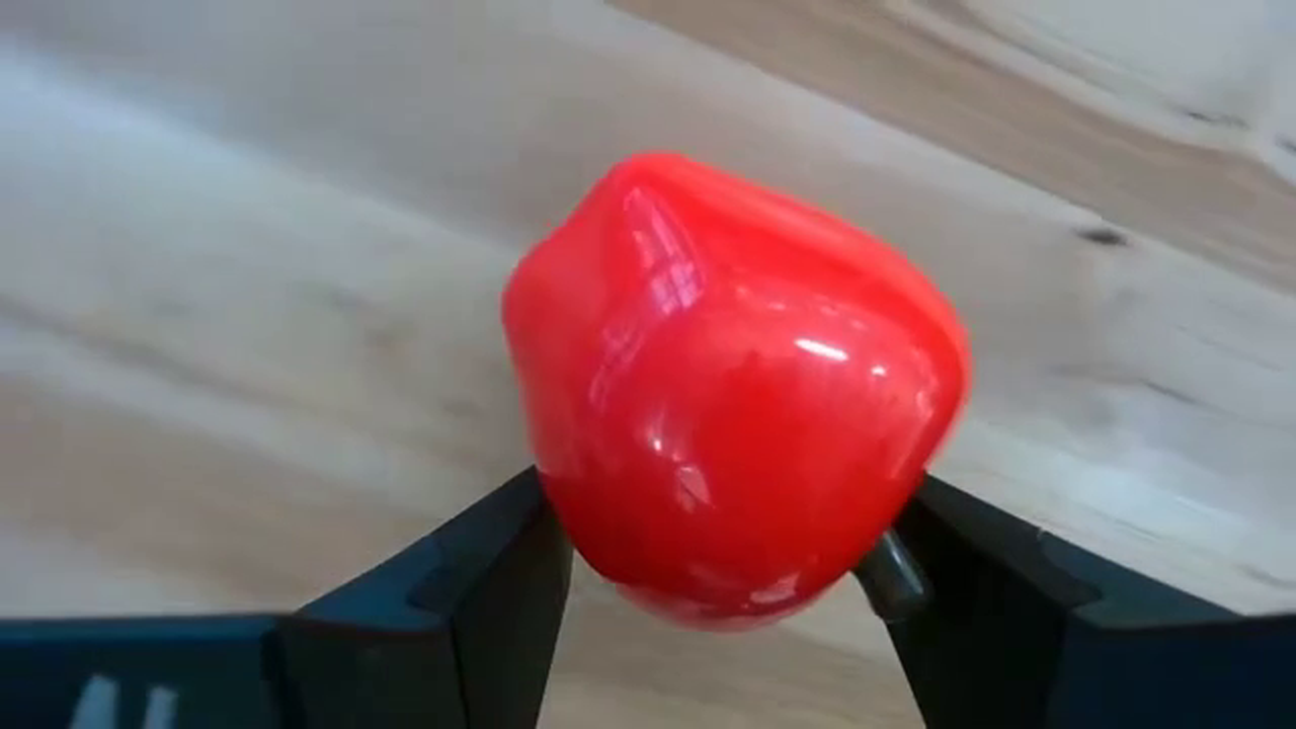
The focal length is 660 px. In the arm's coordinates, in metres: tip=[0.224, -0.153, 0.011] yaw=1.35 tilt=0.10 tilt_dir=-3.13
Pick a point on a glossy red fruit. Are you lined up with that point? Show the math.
Glossy red fruit: pixel (734, 389)
Going straight down, the gripper lands at: (723, 480)
Gap right in the image ≈ -0.002 m
Gap up in the image ≈ 0.025 m
Image right, in the arm's axes = (cos(yaw), sin(yaw)) = (cos(1.35), sin(1.35)) = (0.219, 0.976)
Image up, in the arm's axes = (-sin(yaw), cos(yaw)) = (-0.976, 0.219)
Move = gap right × image right + gap up × image up = -0.002 × (0.219, 0.976) + 0.025 × (-0.976, 0.219) = (-0.025, 0.004) m
Target = tip + move = (0.224, -0.153) + (-0.025, 0.004) = (0.199, -0.149) m
Length of the move = √((-0.025)² + 0.004²) = 0.025 m
Lined up (within 0.02 m)? 0.025 ≥ 0.02, so no
